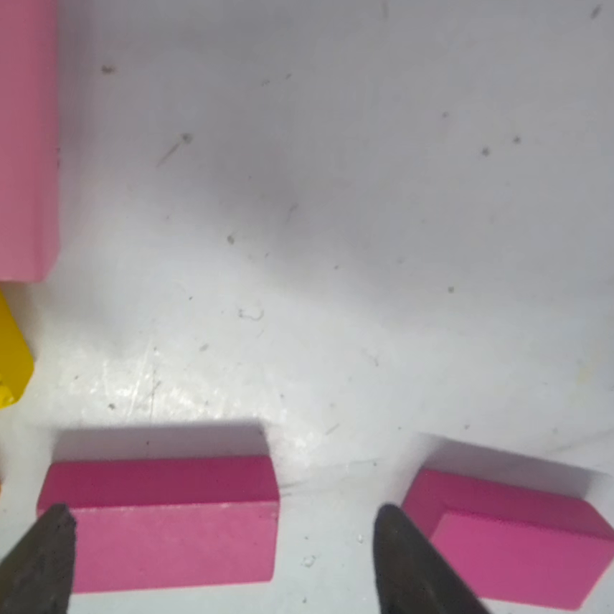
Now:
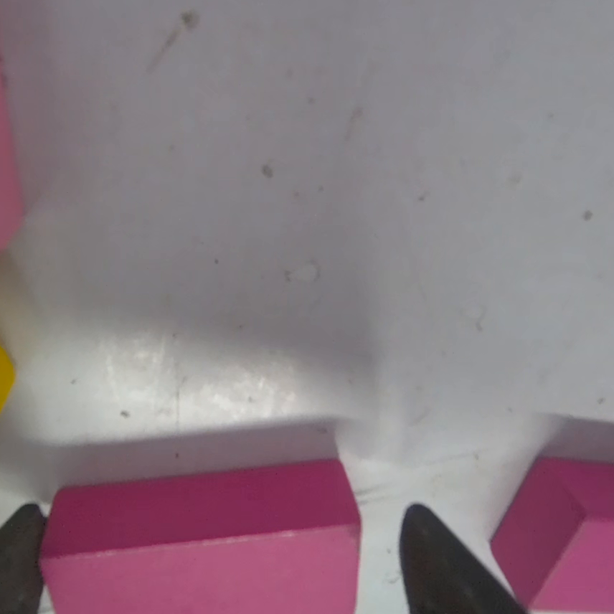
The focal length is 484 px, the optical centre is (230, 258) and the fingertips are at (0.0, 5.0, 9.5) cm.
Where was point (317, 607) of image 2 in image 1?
[242, 570]
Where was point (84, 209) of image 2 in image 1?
[100, 254]
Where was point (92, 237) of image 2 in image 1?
[103, 273]
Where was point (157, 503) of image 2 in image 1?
[130, 477]
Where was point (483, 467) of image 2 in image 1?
[379, 473]
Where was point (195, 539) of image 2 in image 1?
[158, 503]
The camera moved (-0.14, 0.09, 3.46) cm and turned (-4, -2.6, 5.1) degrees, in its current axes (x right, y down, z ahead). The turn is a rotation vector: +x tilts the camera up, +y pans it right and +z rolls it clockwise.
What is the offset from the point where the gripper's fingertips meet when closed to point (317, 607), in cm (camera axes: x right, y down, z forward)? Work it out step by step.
Same point in image 1: (242, 570)
Lens distortion: small
With the camera's turn undone = (242, 570) rotated by (4, 2.6, -5.1) degrees = (288, 522)
Parallax in y = 522 - 607 = -85 px
Pixels from centre = 522 - 258 = 264 px
Depth = (focal length · move down - pixels from centre · move ahead) / parallax = (484 · 0.09 - 264 · 3.46) / (-85) = (43.56 - 913.44) / (-85) = -869.88 / (-85) = 10.2 cm
Right of the camera ≈ 1.9 cm
Down from the camera ≈ 6.9 cm
Offset = (right, down, depth) - fingertips = (1.9, 6.9, 10.2) - (0.0, 5.0, 9.5) = (1.9, 1.9, 0.7) cm
Would closing now pinch that exact spot? no
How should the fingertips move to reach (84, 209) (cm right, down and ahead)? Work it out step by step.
Same point in image 1: (100, 254)
Lens distortion: small
With the camera's turn undone = (100, 254) rotated by (4, 2.6, -5.1) degrees = (122, 231)
Parallax in x = 122 - 84 = 38 px
Pixels from centre = 122 - 230 = -108 px
Depth = (focal length · move right - pixels from centre · move ahead) / parallax = (484 · (-0.14) - (-108) · 3.46) / 38 = (-67.76 - (-373.68)) / 38 = 305.92 / 38 = 8.1 cm
Right of the camera = (x - centre x) · depth / focal length = (84 - 230) · 8.1 / 484 = -2.4 cm
Down from the camera = (y - centre y) · depth / focal length = (209 - 258) · 8.1 / 484 = -0.8 cm
Offset = (right, down, depth) - fingertips = (-2.4, -0.8, 8.1) - (0.0, 5.0, 9.5) = (-2.4, -5.8, -1.4) cm
Would closing now pinch that exact spot? no
